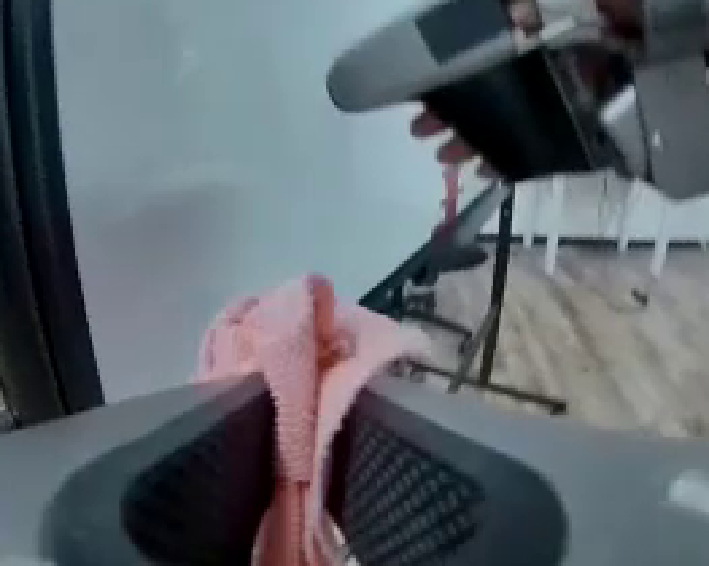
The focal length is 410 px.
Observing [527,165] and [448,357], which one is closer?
[527,165]

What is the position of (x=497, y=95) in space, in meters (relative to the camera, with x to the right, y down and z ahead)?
(0.060, -0.072, 0.151)

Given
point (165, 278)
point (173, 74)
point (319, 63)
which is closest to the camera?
point (173, 74)

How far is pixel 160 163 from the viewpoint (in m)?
0.177

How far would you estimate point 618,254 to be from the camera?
2.536m

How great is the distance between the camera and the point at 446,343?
5.096 feet

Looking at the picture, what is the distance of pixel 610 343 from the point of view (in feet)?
5.708

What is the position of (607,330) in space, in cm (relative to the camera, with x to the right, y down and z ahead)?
(113.9, 25.5, 182.0)

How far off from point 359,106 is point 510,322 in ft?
5.897

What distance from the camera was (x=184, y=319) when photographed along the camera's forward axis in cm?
23.2

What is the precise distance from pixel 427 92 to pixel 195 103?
120 millimetres

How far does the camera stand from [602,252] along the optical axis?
2.543 m

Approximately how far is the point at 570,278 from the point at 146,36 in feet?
7.932

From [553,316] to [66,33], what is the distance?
2047mm

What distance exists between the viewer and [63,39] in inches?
4.36

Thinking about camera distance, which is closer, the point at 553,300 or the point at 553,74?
the point at 553,74

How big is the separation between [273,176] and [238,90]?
2.72 inches

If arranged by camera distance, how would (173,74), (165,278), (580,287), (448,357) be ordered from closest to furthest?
(173,74) < (165,278) < (448,357) < (580,287)

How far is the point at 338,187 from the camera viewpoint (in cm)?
34.8

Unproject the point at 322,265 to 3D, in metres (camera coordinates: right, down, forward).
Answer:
(-0.028, -0.015, 0.360)

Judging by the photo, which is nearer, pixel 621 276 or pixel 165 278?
pixel 165 278

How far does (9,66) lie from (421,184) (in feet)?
1.635

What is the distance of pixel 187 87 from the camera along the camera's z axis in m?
0.176
